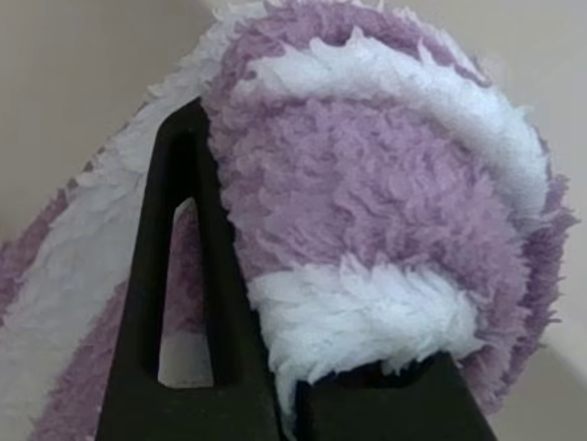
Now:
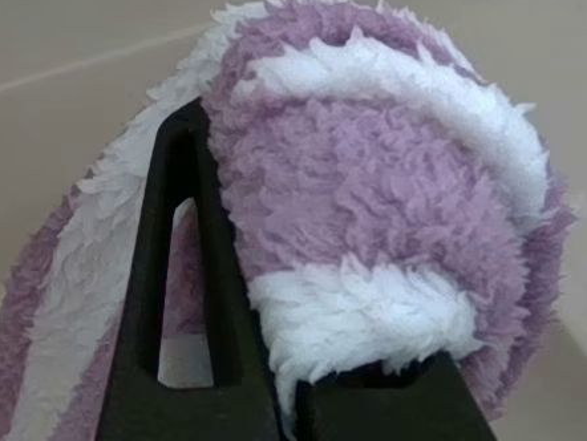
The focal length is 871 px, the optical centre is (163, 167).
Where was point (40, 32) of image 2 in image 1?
out of view
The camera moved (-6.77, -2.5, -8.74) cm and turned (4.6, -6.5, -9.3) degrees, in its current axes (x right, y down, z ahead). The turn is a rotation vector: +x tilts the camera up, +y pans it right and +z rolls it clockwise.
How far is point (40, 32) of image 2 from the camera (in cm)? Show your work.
Match in image 1: out of view, so can't triangulate
Estimated depth ≈ 39.8 cm
